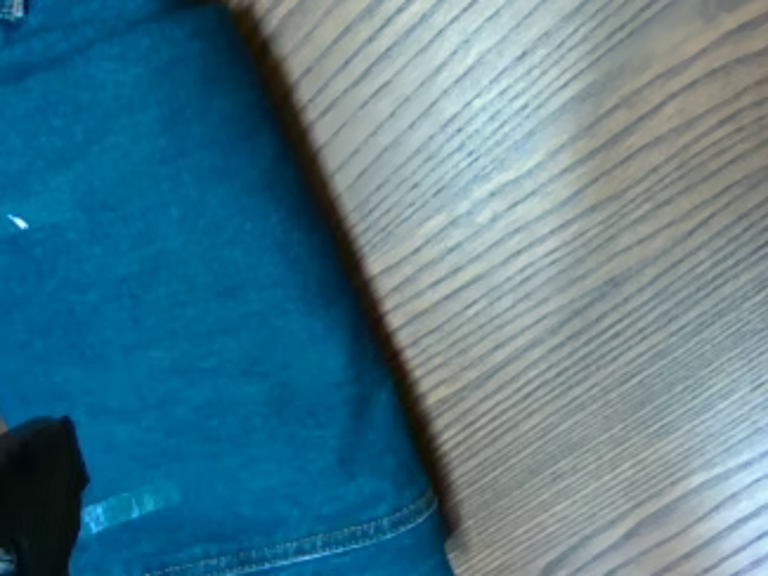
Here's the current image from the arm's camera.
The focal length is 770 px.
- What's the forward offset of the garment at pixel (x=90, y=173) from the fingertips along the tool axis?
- The garment at pixel (x=90, y=173): 8.3 in.
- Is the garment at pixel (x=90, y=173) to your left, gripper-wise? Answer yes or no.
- yes
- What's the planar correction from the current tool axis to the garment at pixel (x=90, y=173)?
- Move 5.6 in left and 2.2 in down.
